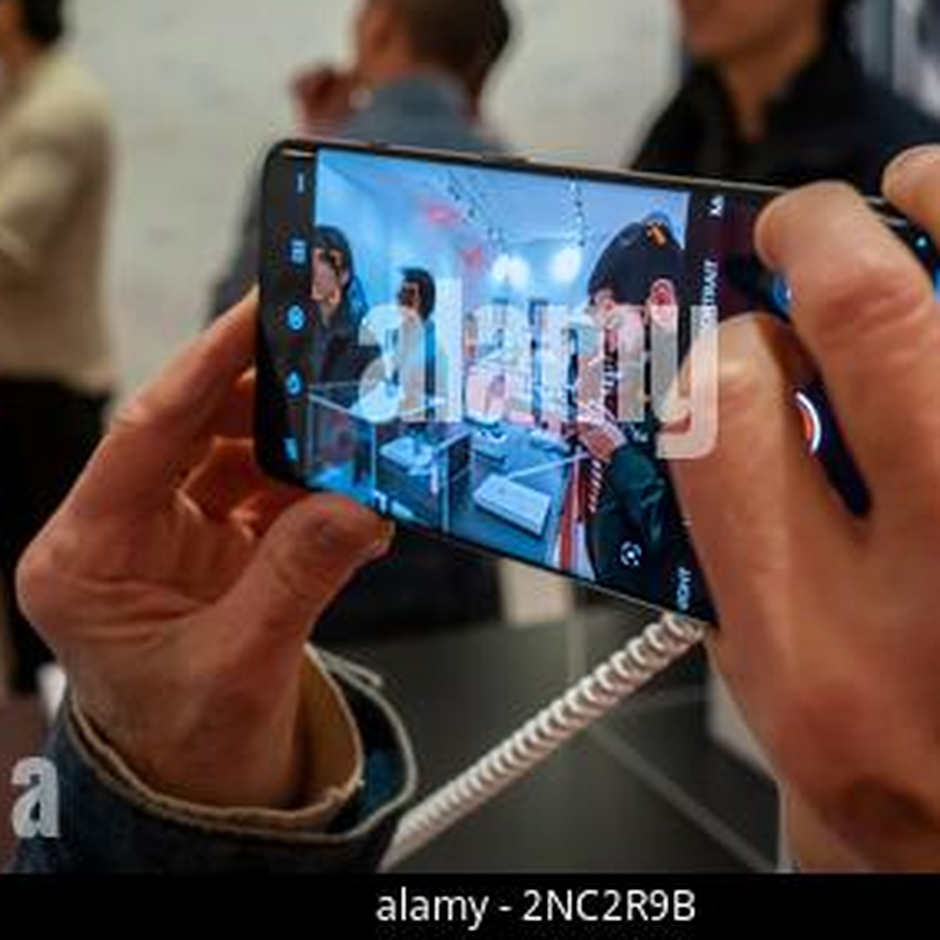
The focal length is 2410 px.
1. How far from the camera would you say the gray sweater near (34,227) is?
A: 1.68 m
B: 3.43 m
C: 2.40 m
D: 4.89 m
D
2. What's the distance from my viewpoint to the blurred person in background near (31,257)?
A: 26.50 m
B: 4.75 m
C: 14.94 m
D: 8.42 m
B
